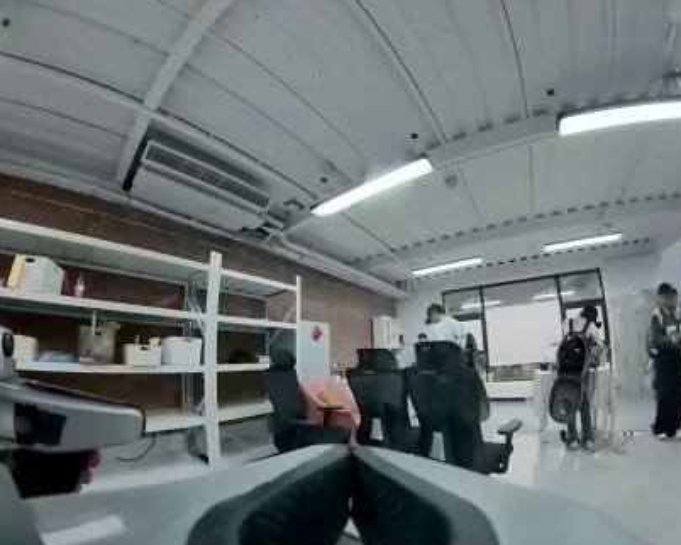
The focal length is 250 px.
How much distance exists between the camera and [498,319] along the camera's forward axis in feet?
14.404

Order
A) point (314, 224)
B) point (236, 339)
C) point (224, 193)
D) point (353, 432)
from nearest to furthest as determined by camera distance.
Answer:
point (353, 432), point (224, 193), point (236, 339), point (314, 224)

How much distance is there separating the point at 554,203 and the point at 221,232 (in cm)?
417.9

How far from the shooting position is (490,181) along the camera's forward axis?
2.590 m

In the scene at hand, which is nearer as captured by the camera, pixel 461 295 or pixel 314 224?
pixel 314 224

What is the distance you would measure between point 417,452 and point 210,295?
1.974 meters

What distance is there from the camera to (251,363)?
239.6 centimetres

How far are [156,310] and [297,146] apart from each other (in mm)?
1804

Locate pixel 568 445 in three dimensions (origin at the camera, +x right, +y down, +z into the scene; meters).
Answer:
(2.359, 1.671, 1.644)

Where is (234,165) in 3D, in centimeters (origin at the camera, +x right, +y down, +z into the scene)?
(-104.0, -108.8, 242.1)

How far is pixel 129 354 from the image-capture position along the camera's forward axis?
1402 mm

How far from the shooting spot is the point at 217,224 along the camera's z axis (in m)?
2.780

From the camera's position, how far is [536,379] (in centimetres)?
240.3

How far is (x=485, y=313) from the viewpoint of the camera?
4.590 m

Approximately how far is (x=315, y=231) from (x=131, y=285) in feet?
8.007

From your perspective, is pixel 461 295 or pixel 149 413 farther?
pixel 461 295

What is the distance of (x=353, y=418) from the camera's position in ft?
6.730

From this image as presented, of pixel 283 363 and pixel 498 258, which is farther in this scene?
pixel 498 258

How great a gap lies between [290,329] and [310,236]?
5.389 feet

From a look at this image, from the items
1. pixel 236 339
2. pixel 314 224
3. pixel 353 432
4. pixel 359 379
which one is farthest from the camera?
pixel 314 224

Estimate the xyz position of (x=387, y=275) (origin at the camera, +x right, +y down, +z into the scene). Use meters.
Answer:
(0.993, 0.042, 5.402)

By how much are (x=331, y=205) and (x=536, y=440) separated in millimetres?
3413

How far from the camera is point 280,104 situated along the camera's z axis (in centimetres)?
182.9
